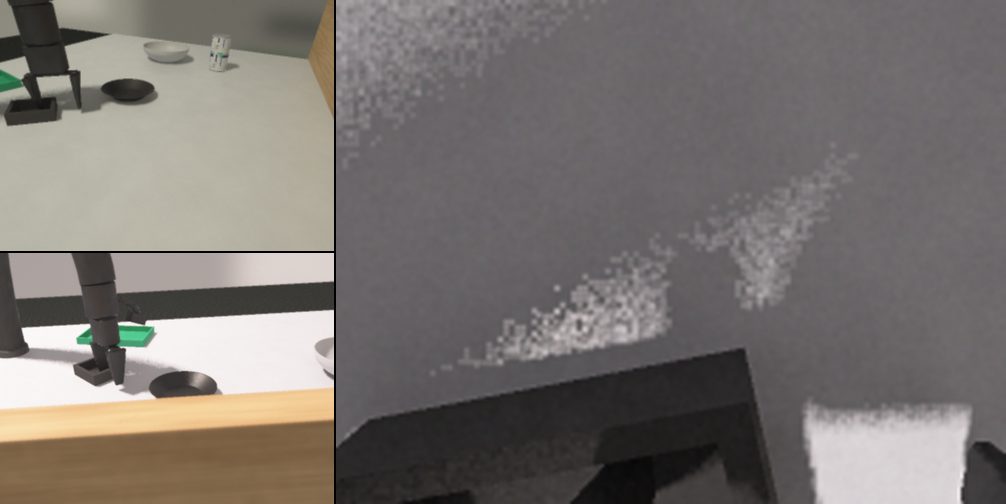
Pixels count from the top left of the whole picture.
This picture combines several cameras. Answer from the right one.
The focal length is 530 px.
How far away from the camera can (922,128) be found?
0.108m

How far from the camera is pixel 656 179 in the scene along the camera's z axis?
0.384 feet

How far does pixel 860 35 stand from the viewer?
0.349ft

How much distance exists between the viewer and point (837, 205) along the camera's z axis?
0.114 metres

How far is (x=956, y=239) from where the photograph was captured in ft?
0.368

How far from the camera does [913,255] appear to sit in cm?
11.4

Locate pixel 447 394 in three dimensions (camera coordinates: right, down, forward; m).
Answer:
(-0.052, 0.035, 0.134)

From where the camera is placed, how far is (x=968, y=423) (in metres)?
0.121

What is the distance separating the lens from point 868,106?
10.9 cm

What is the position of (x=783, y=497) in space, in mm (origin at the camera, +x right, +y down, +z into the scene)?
(30, 66, 132)
